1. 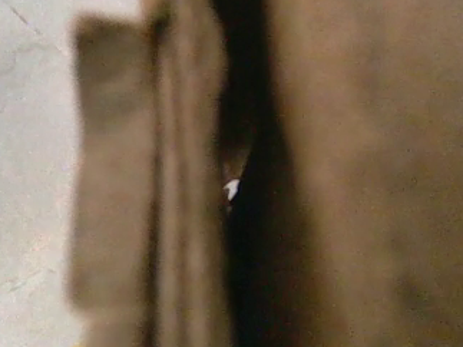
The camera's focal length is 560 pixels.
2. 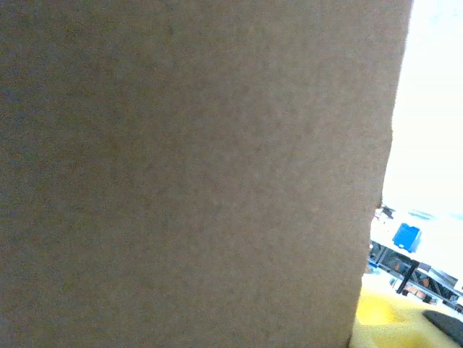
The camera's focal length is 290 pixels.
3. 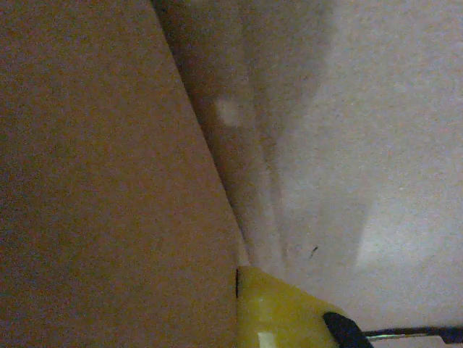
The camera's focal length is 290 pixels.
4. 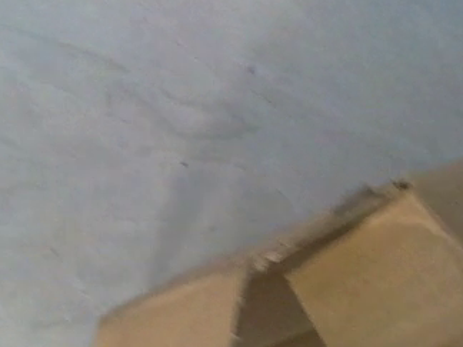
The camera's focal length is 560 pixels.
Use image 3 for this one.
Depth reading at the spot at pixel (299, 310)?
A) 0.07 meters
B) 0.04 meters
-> A)
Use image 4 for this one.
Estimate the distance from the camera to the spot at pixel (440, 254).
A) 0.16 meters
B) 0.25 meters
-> A)
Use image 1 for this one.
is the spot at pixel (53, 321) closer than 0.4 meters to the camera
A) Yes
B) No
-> A)
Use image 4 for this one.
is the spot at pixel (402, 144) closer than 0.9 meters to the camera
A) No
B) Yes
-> B)
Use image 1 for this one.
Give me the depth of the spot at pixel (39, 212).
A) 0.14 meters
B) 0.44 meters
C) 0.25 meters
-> C)
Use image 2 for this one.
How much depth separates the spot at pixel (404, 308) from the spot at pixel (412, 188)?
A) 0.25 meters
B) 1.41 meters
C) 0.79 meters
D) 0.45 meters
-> A)
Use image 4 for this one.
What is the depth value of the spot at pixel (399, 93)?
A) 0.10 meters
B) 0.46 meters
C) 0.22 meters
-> B)
